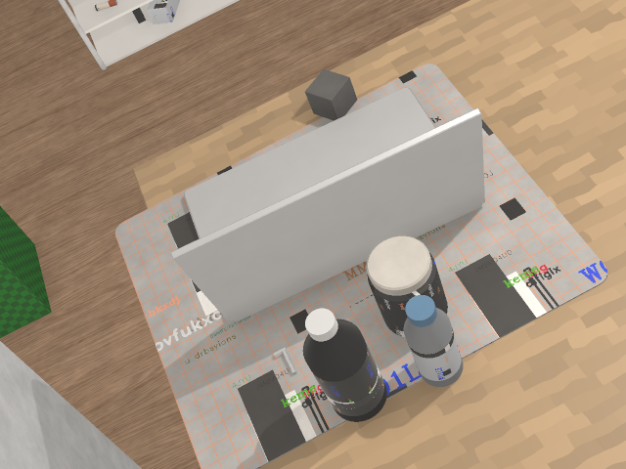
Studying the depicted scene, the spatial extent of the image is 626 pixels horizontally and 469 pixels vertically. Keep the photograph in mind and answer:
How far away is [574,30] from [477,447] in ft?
2.02

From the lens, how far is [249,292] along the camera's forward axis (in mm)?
1071

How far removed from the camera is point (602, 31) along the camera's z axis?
4.080ft

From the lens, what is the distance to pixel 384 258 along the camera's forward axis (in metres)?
0.99

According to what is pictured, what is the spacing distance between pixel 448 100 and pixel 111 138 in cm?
178.0

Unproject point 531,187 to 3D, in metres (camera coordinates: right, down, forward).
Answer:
(0.268, -0.058, 1.124)

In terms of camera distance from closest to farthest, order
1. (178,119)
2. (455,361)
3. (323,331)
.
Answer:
(323,331) → (455,361) → (178,119)

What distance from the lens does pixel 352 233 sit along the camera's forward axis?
104.5 cm

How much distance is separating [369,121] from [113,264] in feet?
4.72

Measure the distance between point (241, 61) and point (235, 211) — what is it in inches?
68.34

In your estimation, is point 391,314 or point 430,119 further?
point 430,119

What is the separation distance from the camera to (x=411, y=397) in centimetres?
100.7

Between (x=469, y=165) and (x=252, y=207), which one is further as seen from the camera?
(x=252, y=207)

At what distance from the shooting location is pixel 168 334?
114.5 cm

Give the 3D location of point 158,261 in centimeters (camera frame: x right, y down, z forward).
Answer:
(-20.5, 3.6, 121.9)

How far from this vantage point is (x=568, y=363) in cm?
97.9

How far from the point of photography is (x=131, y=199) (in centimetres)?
264.8
